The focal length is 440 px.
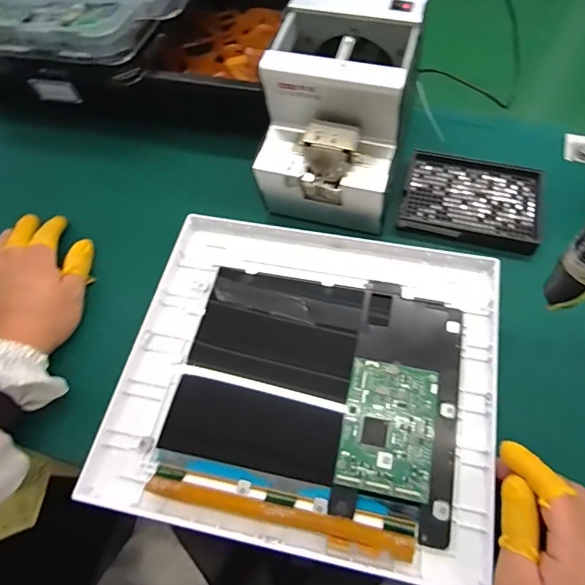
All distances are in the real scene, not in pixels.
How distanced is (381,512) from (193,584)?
28.7 cm

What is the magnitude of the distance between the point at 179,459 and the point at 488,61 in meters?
0.799

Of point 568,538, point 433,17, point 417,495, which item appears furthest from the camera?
point 433,17

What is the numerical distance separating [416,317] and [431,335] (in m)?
0.020

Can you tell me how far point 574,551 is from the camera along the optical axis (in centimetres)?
26.2

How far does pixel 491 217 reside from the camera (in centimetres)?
41.3

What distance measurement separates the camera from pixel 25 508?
18.73 inches

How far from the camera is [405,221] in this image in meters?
0.419

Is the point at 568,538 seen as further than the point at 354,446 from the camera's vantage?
No

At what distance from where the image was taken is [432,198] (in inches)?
16.94

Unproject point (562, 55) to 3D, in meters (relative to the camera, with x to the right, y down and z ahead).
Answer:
(0.471, -0.411, 0.674)

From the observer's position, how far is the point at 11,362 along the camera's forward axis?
15.10 inches

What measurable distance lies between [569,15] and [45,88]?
802 mm

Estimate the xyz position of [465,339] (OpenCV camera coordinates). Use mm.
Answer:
(151, 40, 371)

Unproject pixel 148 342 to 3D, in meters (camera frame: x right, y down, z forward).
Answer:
(-0.127, 0.042, 0.416)

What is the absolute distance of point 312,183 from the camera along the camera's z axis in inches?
15.12

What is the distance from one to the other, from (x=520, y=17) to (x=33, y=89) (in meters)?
0.761

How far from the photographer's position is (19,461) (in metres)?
0.394

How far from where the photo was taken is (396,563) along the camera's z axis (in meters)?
0.318

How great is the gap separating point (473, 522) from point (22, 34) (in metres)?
0.591

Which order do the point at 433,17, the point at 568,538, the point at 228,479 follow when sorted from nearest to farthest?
1. the point at 568,538
2. the point at 228,479
3. the point at 433,17

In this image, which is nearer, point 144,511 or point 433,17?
point 144,511
